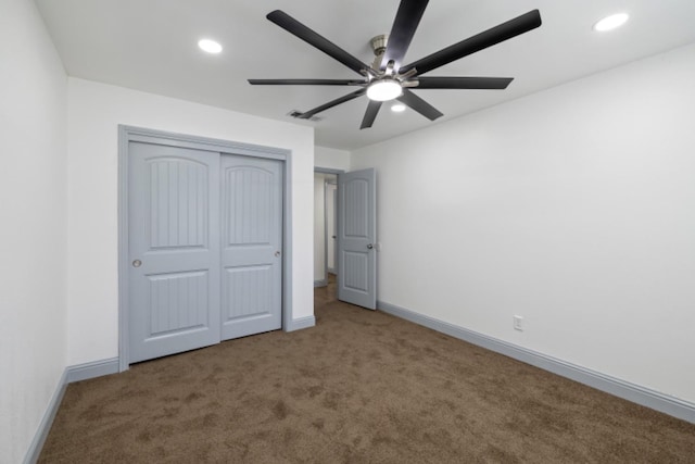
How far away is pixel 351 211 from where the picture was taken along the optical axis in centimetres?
472

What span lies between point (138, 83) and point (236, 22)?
1.37 metres

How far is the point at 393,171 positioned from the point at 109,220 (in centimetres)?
330

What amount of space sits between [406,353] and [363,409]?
1.03 meters

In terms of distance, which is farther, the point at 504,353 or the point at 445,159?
the point at 445,159

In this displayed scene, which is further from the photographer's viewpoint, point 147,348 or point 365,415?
point 147,348

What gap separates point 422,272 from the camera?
3.90 m

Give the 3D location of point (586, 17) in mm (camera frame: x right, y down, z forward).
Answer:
(1404, -1254, 1757)

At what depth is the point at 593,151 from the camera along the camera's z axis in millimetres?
2445

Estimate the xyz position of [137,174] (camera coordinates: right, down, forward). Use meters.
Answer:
(-1.94, -0.53, 2.77)

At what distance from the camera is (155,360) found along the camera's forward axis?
9.36 feet

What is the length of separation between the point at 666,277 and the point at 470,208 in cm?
163

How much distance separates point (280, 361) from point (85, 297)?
1738 millimetres

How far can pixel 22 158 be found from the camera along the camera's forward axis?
4.97 ft

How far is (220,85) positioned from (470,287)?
3221mm

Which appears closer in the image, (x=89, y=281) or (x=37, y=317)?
(x=37, y=317)

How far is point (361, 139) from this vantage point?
4.32m

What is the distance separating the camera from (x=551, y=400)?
7.30ft

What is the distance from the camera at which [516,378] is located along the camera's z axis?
8.36ft

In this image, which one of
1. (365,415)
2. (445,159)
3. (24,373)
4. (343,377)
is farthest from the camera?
(445,159)

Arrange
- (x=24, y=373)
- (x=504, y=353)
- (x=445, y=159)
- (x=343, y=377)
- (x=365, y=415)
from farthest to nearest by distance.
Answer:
(x=445, y=159) → (x=504, y=353) → (x=343, y=377) → (x=365, y=415) → (x=24, y=373)

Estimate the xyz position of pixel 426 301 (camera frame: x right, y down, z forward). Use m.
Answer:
(1.01, 0.89, 3.85)

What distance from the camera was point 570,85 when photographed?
8.36 ft
